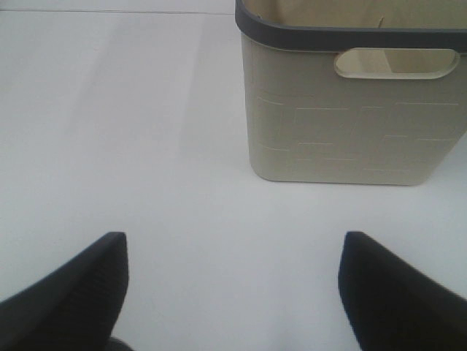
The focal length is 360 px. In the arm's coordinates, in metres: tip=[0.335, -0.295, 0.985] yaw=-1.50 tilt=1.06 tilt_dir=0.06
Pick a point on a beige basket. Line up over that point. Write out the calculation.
Beige basket: at (350, 131)
Spot straight below the gripper: below the picture
Offset right in the picture ≈ 0.120 m
Offset up in the picture ≈ 0.194 m
Picture right, in the arm's axes = (cos(yaw), sin(yaw)) = (cos(-1.50), sin(-1.50)) = (0.071, -0.997)
Picture up, in the arm's axes = (-sin(yaw), cos(yaw)) = (0.997, 0.071)
Move = offset right * picture right + offset up * picture up = 0.120 * (0.071, -0.997) + 0.194 * (0.997, 0.071) = (0.202, -0.106) m
Goal = tip + move = (0.335, -0.295) + (0.202, -0.106) = (0.537, -0.401) m
Length of the move = sqrt(0.202^2 + (-0.106)^2) = 0.228 m
Lined up before the move (within 0.02 m)? 0.228 >= 0.02, so no
